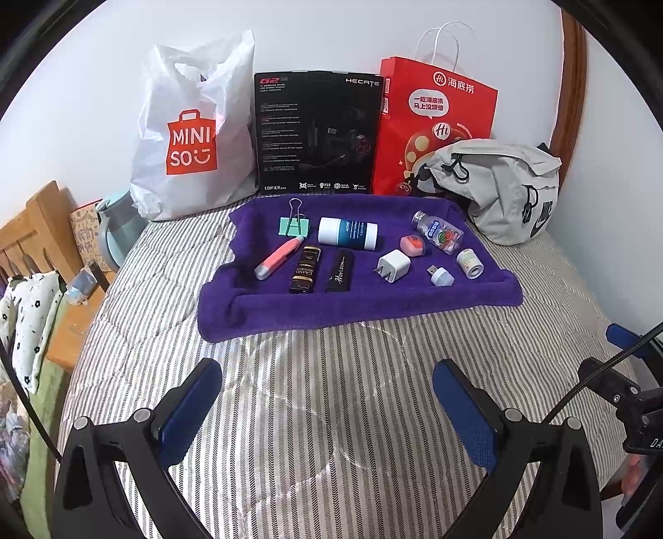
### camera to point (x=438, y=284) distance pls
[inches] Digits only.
11.2

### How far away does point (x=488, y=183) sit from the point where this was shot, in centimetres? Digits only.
33.2

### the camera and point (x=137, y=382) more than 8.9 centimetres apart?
Yes

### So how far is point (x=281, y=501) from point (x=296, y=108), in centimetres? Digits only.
49.3

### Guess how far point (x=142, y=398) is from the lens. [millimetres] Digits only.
185

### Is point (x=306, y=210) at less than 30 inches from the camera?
Yes

